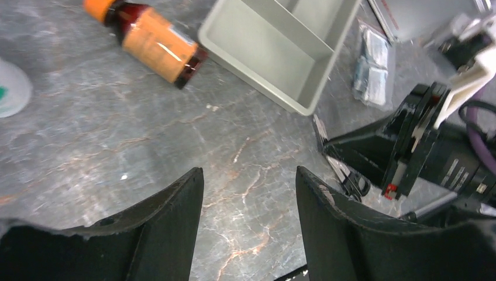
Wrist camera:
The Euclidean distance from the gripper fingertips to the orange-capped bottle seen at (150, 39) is 5.5 inches.
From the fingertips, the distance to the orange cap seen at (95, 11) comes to 7.1 inches.
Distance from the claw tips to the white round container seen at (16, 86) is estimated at 7.2 inches.
